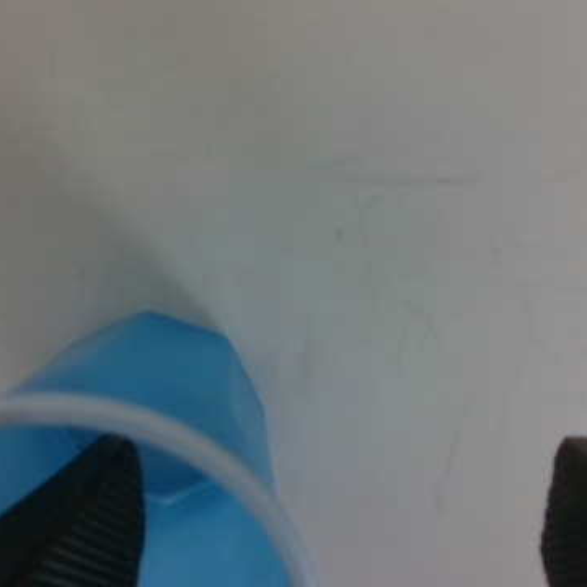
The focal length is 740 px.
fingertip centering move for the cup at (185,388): Left 3 centimetres, up 0 centimetres.
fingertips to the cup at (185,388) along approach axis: 4 centimetres.
